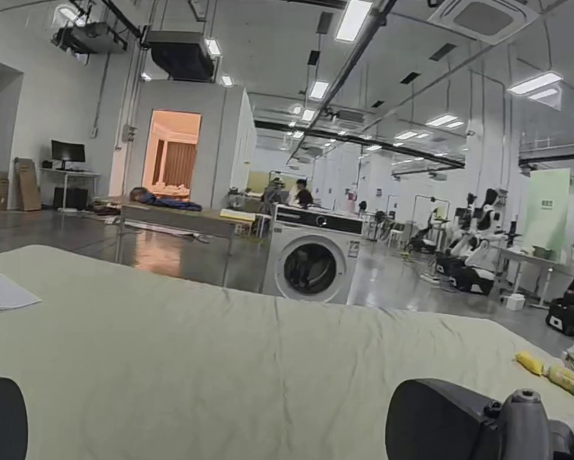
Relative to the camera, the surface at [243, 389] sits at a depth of 56 centimetres.
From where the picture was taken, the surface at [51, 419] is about 33 centimetres away.
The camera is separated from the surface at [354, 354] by 80 centimetres.
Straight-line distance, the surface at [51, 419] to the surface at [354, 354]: 68 centimetres.
